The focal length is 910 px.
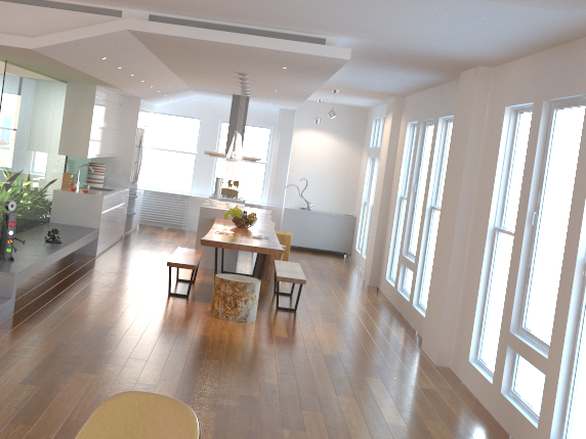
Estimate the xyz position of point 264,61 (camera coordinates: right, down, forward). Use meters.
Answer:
(-0.26, -1.46, 8.37)

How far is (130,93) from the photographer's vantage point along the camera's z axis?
13145 mm

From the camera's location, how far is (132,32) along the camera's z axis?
732cm

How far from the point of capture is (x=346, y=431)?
5891 millimetres

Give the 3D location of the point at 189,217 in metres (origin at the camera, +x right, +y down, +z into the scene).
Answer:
(-1.98, -0.04, 17.23)

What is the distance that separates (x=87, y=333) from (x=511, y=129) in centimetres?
390

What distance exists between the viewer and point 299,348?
8169 millimetres

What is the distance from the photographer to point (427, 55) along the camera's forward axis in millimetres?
7806

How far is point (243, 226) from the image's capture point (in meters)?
11.3

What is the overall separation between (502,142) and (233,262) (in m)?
5.68

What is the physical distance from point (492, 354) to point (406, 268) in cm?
407

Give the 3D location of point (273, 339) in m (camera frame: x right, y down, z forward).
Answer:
(-0.19, 1.10, 8.40)

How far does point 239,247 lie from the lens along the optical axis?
949cm

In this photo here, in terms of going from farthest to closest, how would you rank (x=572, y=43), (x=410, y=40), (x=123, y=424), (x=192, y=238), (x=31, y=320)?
(x=192, y=238) → (x=31, y=320) → (x=410, y=40) → (x=572, y=43) → (x=123, y=424)

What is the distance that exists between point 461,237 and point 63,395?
3.94 meters

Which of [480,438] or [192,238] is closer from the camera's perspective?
[480,438]

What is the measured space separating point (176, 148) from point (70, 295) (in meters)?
8.39

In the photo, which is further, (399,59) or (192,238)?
(192,238)

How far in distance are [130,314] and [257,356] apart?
1.60 metres

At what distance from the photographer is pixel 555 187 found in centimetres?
627

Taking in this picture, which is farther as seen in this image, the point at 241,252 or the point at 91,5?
the point at 241,252

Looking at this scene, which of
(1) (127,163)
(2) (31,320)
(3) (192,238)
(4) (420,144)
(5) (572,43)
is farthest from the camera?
(3) (192,238)

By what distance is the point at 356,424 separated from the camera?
6.08 meters
